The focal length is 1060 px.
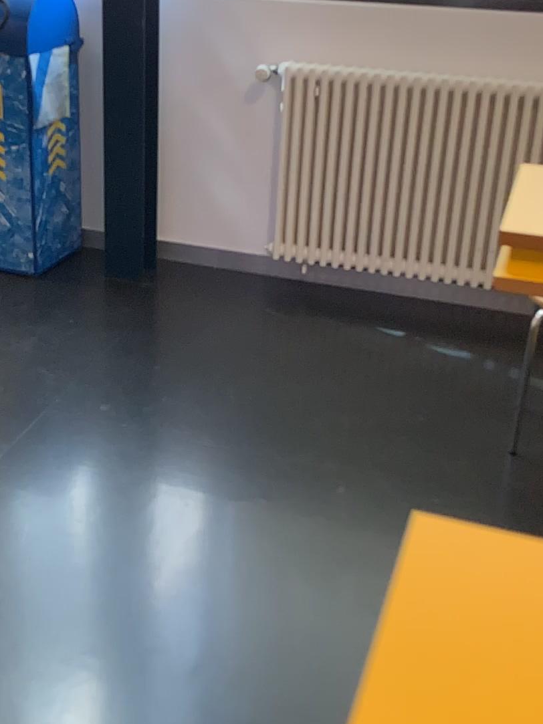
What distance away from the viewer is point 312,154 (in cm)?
387

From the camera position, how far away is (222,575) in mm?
2496

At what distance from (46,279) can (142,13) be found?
1073 mm

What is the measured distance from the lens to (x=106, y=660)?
7.27ft

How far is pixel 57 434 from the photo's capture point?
301cm

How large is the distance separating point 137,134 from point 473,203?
1.23 meters

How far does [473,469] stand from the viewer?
2.97 meters

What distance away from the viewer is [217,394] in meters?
3.28

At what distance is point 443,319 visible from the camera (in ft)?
12.6

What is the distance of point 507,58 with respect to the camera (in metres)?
3.58

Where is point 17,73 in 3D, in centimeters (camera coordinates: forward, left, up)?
(376, 93, 106)

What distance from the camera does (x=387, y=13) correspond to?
12.0 feet

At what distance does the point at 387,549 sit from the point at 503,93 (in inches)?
69.1

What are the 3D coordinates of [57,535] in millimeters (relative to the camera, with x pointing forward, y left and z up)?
(2591, 523, -420)

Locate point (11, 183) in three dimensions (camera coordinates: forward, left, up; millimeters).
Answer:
(3885, 974, 667)

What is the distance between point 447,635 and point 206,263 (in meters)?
3.31
